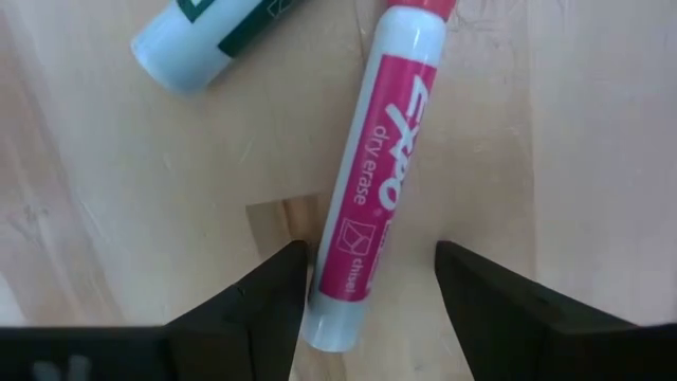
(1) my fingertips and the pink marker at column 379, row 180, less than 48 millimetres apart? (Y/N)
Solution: Y
